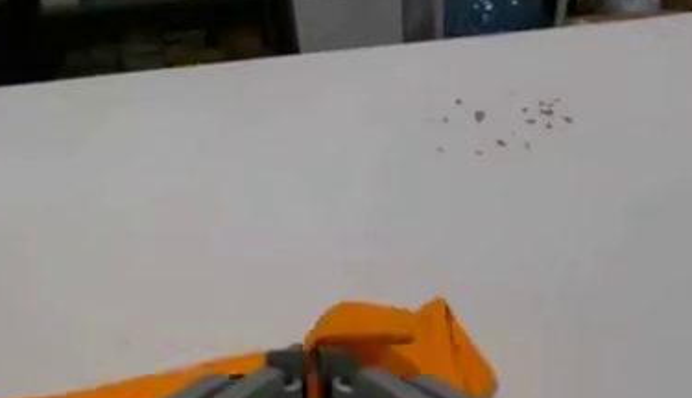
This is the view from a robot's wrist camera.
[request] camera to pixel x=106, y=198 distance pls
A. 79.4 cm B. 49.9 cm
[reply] B.
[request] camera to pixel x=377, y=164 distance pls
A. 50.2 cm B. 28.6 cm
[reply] A.
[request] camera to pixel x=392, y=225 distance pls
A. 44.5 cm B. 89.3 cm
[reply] A.
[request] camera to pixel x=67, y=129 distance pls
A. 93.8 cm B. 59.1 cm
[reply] B.
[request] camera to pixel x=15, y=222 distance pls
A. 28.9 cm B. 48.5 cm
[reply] B.
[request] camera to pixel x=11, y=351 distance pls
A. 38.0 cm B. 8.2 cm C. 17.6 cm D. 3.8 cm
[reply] A.
